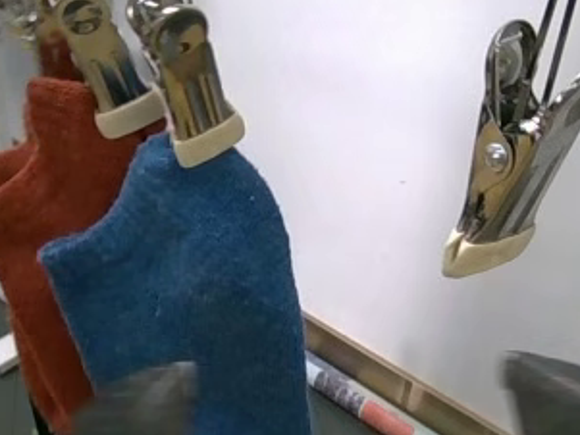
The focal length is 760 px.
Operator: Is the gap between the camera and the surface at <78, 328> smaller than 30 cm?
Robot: yes
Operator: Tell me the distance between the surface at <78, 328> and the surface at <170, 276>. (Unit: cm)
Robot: 3.6
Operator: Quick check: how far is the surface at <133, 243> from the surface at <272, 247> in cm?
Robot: 4.0
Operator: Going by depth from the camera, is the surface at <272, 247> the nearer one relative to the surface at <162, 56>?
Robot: no
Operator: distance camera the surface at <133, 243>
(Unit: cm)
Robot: 21.9
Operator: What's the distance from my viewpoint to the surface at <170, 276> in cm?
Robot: 22.1
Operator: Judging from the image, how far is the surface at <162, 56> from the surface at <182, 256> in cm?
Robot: 5.8
